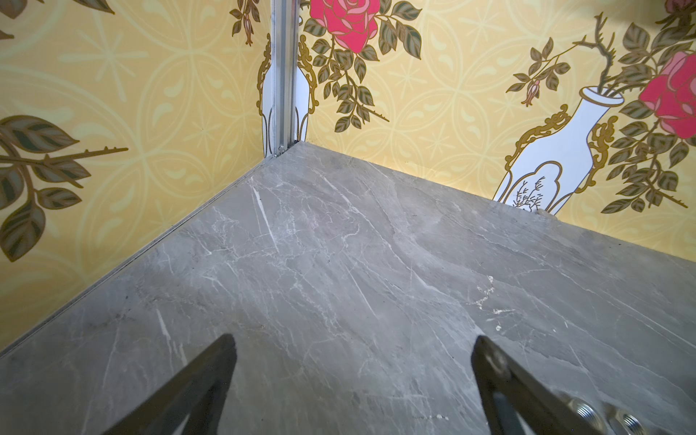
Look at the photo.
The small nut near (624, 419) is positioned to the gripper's right.
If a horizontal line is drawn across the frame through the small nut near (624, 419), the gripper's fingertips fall above it.
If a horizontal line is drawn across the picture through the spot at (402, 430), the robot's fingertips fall above it.
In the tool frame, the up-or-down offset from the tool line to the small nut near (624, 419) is 14.9 cm down.
